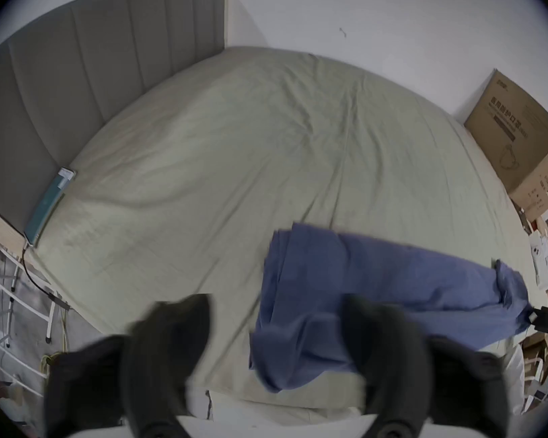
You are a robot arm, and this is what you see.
point x=128, y=116-to-point x=315, y=59 depth gap ... 330 millimeters
point x=129, y=138-to-point x=198, y=88 depth gap ... 112 millimeters
point x=214, y=346-to-point x=160, y=269 depth gap ... 29 millimeters
distance from camera to point x=372, y=290 ... 188 millimeters
point x=198, y=88 / point x=160, y=269 distance ... 445 millimeters
